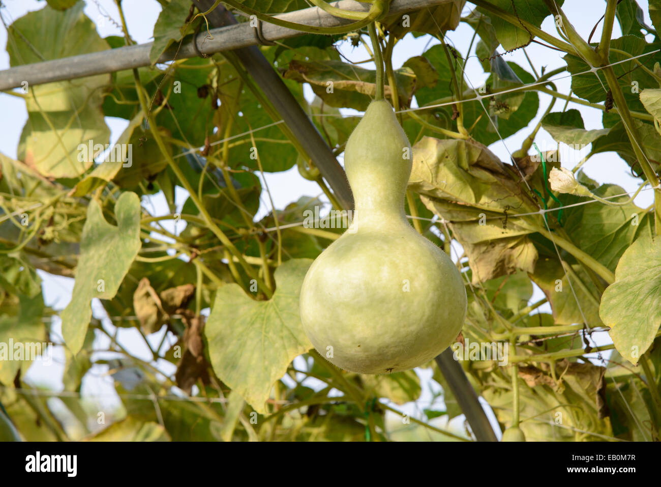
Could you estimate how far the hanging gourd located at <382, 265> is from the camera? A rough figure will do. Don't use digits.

Seventy-eight centimetres

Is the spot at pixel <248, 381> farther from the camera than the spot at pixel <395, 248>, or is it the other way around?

The spot at pixel <248, 381>

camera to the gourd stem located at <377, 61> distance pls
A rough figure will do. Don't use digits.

Eighty-three centimetres

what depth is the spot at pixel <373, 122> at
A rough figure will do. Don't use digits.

Eighty-six centimetres

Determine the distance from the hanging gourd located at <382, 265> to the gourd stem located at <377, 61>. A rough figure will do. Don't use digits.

Twenty centimetres

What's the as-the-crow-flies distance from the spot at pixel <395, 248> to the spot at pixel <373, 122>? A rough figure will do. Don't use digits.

Fourteen centimetres

